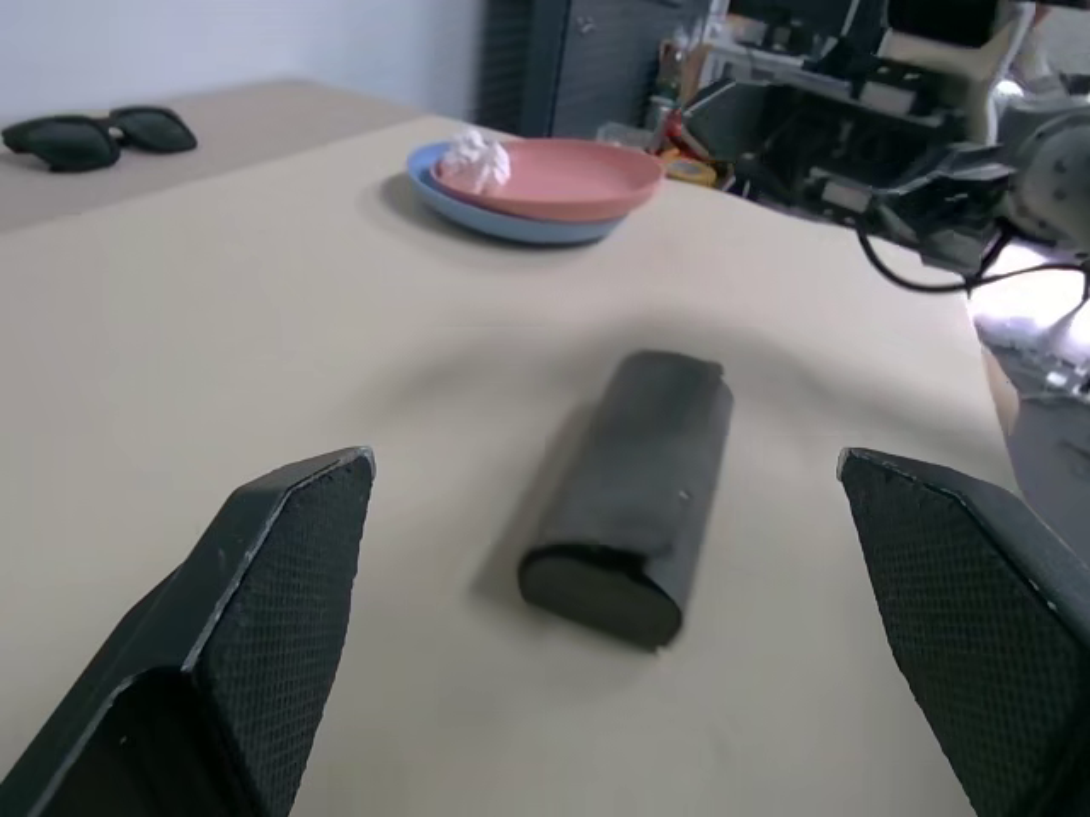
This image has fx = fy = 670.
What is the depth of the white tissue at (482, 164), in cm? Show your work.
Physical span ≈ 5.6 cm
Endpoints: (450, 148), (510, 178)
Apparent span = √((510 − 450)² + (178 − 148)²) = 67 px
Depth = focal length × physical span / apparent span = 670 × 5.6 / 67 = 56.0 cm
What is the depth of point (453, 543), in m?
0.255
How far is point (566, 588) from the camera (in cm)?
22.9
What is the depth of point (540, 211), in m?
0.492
